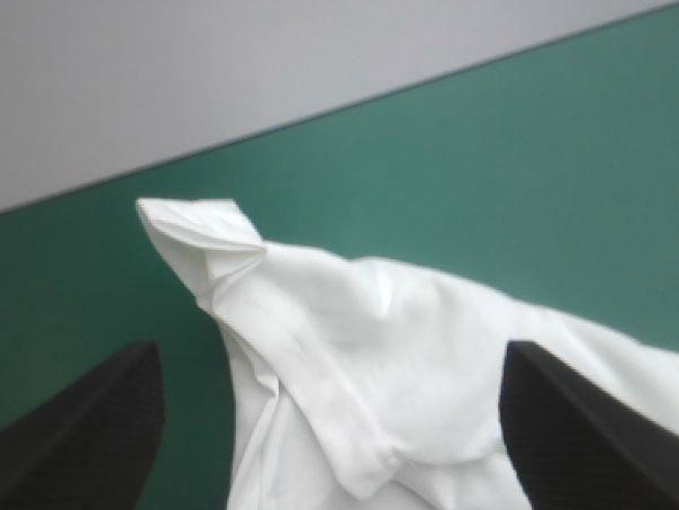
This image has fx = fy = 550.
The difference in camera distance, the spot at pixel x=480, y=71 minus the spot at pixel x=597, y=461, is 239 millimeters.
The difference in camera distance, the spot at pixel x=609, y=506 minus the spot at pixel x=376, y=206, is -210 millimeters.
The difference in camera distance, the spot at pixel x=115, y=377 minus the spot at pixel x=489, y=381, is -136 millimeters.
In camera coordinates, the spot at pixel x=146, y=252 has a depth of 289 millimeters.
